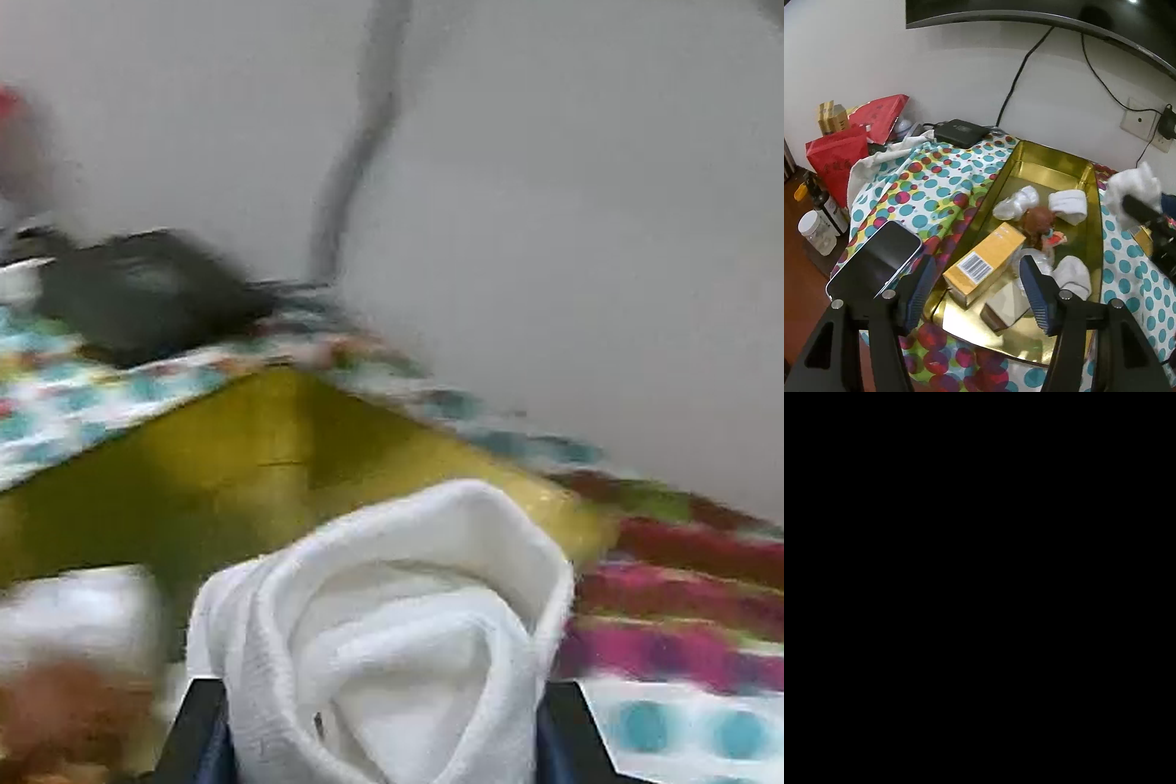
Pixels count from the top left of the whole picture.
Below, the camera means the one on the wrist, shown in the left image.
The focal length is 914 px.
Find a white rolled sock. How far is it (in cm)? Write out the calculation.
Pixel: (403, 699)
Endpoints: (227, 721), (537, 731)
Apparent size = √((537 - 227)² + (731 - 721)²) = 310 px
Actual size ≈ 3.2 cm
Depth = focal length × actual size / apparent size = 914 × 3.2 / 310 = 9.4 cm
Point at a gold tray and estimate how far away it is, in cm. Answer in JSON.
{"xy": [270, 421], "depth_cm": 36.0}
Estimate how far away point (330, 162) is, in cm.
42.7
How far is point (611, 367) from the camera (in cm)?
39.7
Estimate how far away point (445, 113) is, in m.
0.381
